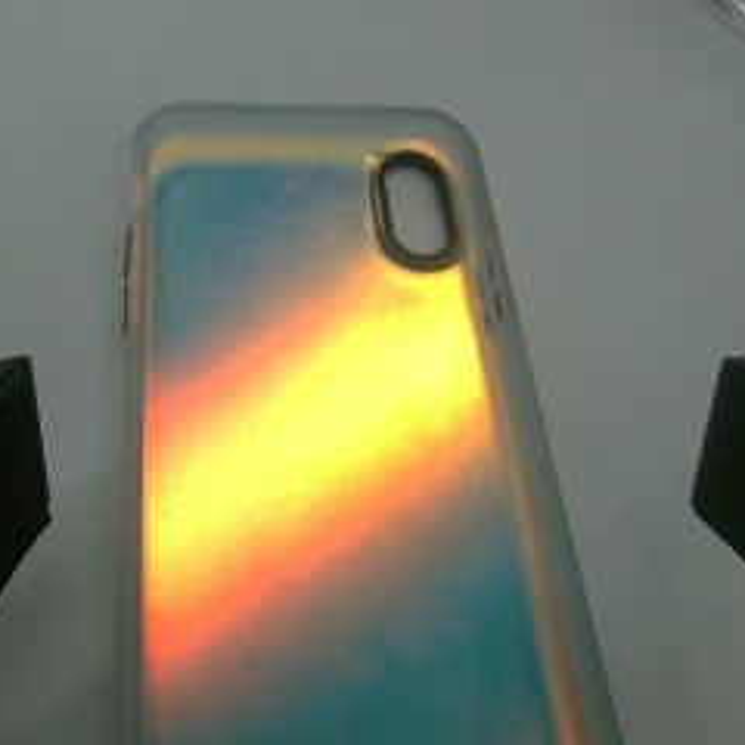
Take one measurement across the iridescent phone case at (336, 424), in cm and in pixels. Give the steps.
Actual size ≈ 7.6 cm
Edges: (135, 426), (539, 423)
Apparent size = √((539 − 135)² + (426 − 423)²) = 404 px
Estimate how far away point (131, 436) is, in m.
0.12
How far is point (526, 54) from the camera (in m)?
0.18
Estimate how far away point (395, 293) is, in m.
0.14
